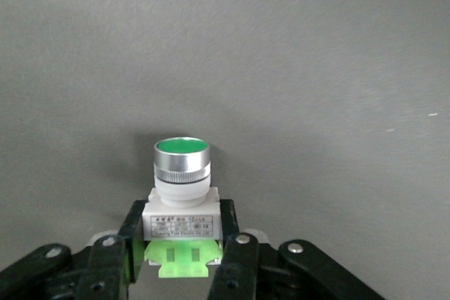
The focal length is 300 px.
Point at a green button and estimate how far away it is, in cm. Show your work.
Location: (177, 144)
Endpoints: (157, 145), (207, 145)
Size in pixels = 207 − 157 = 50 px
Physical size ≈ 2.5 cm
Distance from the camera = focal length × physical size ÷ size in pixels = 300 × 2.5 ÷ 50 = 15.0 cm
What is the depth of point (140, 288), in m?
0.185
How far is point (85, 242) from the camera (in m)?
0.179
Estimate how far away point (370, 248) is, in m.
0.183
